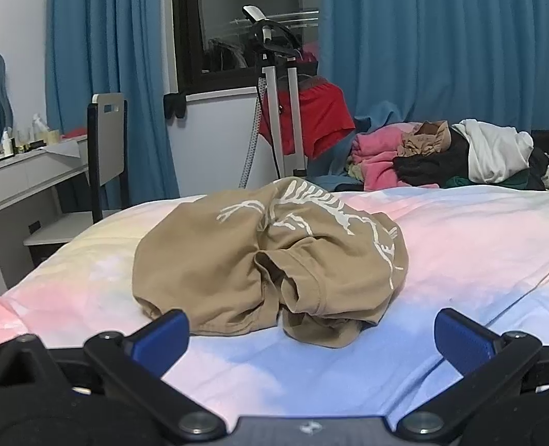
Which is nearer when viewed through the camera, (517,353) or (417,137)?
(517,353)

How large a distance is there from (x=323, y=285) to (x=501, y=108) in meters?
1.55

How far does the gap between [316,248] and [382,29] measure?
1.39 meters

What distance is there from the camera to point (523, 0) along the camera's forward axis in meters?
1.21

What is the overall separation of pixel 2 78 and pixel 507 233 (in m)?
2.01

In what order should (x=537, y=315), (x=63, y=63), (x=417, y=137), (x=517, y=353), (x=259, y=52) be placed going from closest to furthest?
(x=517, y=353) < (x=537, y=315) < (x=259, y=52) < (x=417, y=137) < (x=63, y=63)

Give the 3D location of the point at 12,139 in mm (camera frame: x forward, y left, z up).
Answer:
(1447, 1227, 378)

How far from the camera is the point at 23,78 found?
158.1 cm

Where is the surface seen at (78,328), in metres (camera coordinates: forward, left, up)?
(0.411, 0.241, -0.127)

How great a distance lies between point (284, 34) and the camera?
48.02 inches

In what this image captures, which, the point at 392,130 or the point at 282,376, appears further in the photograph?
the point at 392,130

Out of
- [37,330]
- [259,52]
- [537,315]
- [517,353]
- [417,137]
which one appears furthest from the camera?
[417,137]

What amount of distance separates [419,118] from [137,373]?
1.69 metres

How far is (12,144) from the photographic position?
144.6cm

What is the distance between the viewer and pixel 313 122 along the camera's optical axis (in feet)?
4.43

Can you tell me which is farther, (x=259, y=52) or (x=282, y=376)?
(x=259, y=52)

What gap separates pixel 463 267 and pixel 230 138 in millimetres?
1502

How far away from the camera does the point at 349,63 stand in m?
1.51

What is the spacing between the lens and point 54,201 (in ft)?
6.10

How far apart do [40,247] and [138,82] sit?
0.89m

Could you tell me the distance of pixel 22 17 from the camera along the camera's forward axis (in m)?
1.47

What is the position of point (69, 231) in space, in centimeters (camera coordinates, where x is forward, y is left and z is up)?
(147.1, 87.7, -3.6)

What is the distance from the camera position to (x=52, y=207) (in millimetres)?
1854
